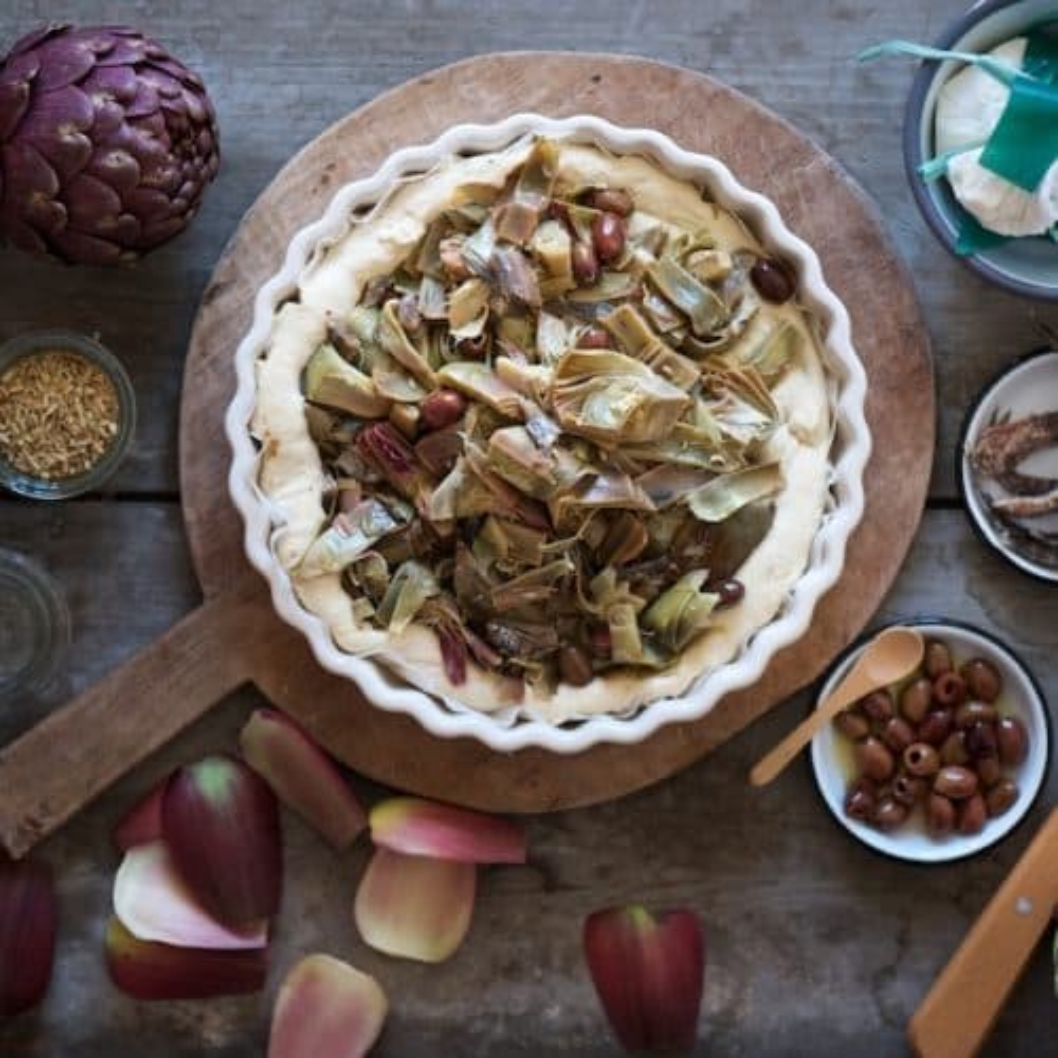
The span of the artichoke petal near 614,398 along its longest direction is 5.5 cm.
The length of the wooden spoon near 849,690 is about 10.1 cm.
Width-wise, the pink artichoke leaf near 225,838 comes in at 5.1 cm.
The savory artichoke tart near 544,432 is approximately 24.8 cm in width.
